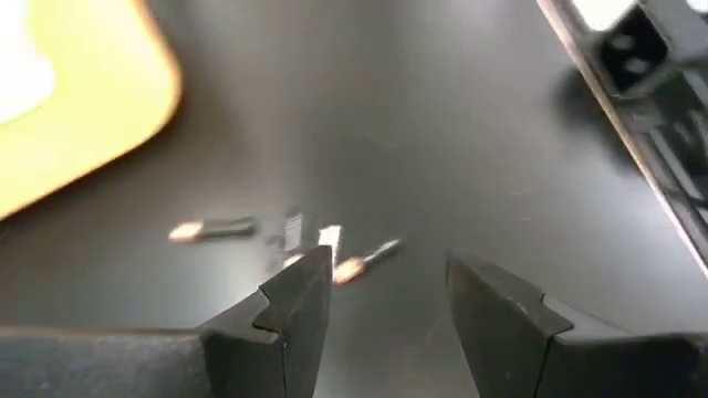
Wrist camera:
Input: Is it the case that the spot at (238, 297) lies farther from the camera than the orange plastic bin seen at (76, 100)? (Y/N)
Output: Y
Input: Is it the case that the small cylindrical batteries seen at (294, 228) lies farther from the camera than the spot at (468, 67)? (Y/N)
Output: N
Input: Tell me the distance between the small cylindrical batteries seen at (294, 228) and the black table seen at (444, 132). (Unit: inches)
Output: 4.4 inches
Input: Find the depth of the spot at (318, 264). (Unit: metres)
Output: 0.089 metres
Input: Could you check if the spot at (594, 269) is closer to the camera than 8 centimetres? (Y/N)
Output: N
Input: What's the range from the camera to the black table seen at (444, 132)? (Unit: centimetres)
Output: 22.8 centimetres
